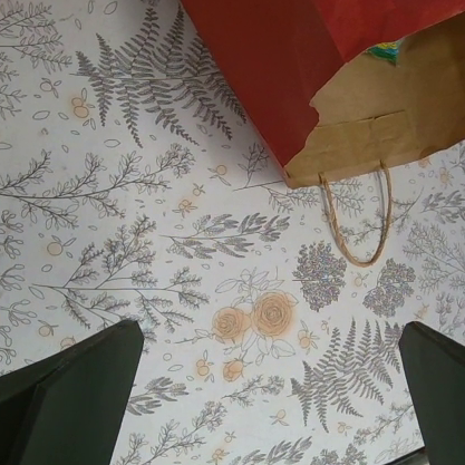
Operator: How much do the fingers need to go left or right to get in line with the bag located at (336, 112)?
Robot: 0.055m to the right.
Operator: Estimate the distance between the camera and the bag located at (336, 112).
Robot: 0.394m.
